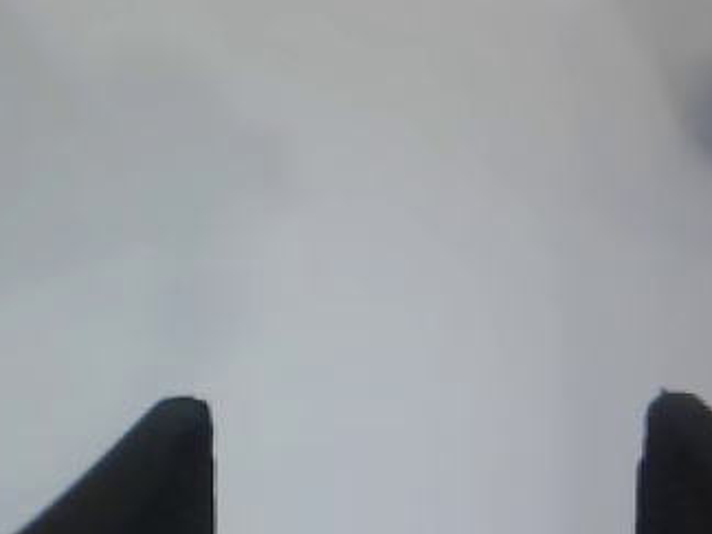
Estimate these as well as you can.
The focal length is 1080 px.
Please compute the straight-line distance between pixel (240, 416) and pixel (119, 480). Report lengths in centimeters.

25.3 centimeters

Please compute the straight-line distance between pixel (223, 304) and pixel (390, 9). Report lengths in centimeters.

11.3 centimeters

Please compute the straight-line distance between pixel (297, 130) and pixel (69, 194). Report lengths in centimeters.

8.0 centimeters

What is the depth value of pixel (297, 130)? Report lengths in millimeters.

358 millimeters

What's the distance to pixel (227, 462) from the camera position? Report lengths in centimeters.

34.9 centimeters

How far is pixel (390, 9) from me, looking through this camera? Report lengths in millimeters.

359 millimeters

